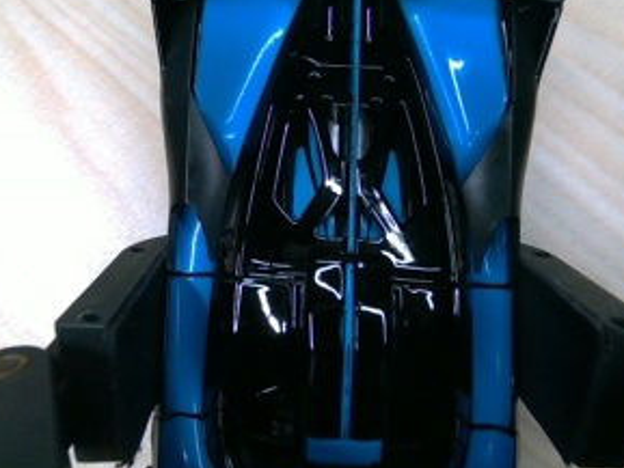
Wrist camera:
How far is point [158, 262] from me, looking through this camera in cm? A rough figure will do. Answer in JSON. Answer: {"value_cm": 7}
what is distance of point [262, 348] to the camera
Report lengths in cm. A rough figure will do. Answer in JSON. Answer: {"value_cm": 7}
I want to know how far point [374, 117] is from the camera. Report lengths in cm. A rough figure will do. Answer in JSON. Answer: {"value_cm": 7}
